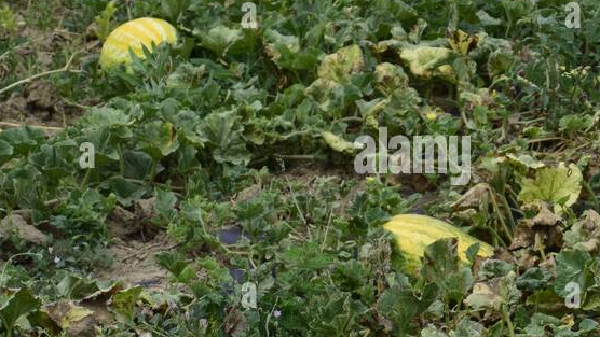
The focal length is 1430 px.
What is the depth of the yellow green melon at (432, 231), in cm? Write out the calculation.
Opposite edges: (399, 257), (491, 246)
True size ≈ 29.9 cm
Size in pixels = √((491 − 399)² + (257 − 246)²) = 93 px
Distance from the camera = focal length × true size ÷ size in pixels = 1430 × 29.9 ÷ 93 = 459.8 cm
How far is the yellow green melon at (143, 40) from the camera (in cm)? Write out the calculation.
Opposite edges: (99, 59), (176, 28)
True size ≈ 35.1 cm
Size in pixels = √((176 − 99)² + (59 − 28)²) = 83 px
Distance from the camera = focal length × true size ÷ size in pixels = 1430 × 35.1 ÷ 83 = 604.7 cm
